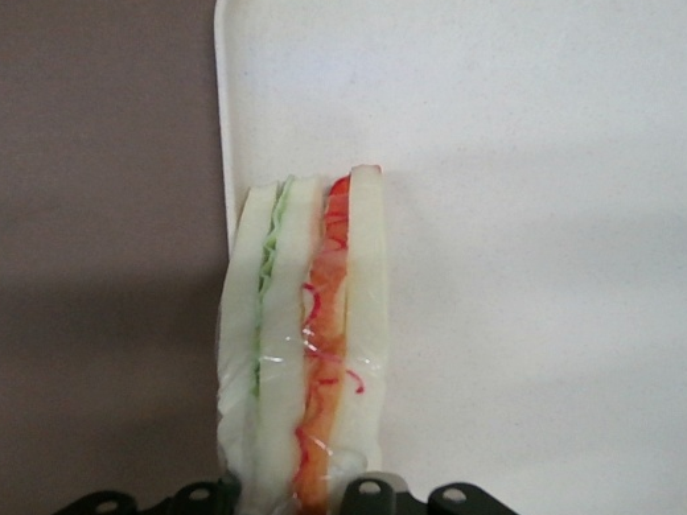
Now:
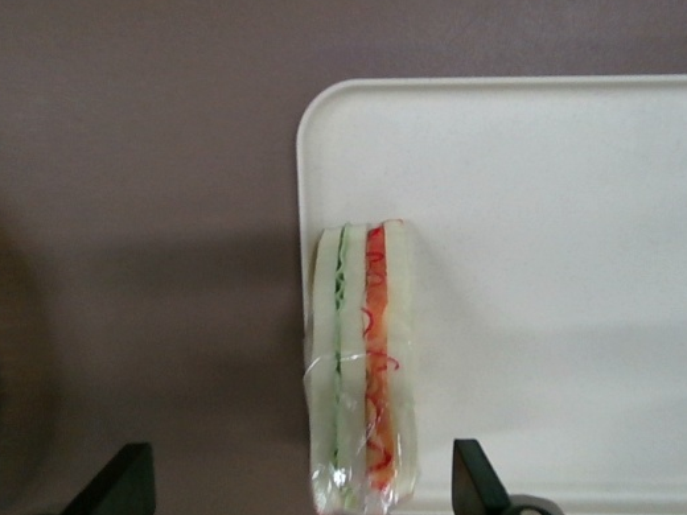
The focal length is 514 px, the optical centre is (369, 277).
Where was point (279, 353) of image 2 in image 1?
[194, 365]
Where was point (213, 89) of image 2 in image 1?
out of view
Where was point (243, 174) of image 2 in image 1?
[130, 83]
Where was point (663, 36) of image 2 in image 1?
out of view
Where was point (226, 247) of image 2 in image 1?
[105, 200]
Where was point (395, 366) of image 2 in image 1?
moved
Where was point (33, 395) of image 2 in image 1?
out of view
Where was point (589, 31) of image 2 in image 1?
out of view
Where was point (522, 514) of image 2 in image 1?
on the gripper
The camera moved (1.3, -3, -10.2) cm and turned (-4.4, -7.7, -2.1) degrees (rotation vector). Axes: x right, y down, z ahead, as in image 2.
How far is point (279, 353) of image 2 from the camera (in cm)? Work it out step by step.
In image 1: (194, 365)
Lens distortion: small
Corrected for the turn = (194, 365) rotated by (4.4, 7.7, 2.1) degrees = (267, 317)
Disparity in y = 317 − 353 = -36 px
Pixels from centre = 317 − 277 = 40 px
Depth = (focal length × move down − pixels from centre × move ahead) ÷ disparity = (514 × (-3) − 40 × (-10.2)) ÷ (-36) = (-1542 − (-408)) ÷ (-36) = -1134 ÷ (-36) = 31.5 cm
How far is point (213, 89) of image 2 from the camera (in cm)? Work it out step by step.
In image 1: out of view, so can't triangulate
Depth by eye ≈ 28.1 cm
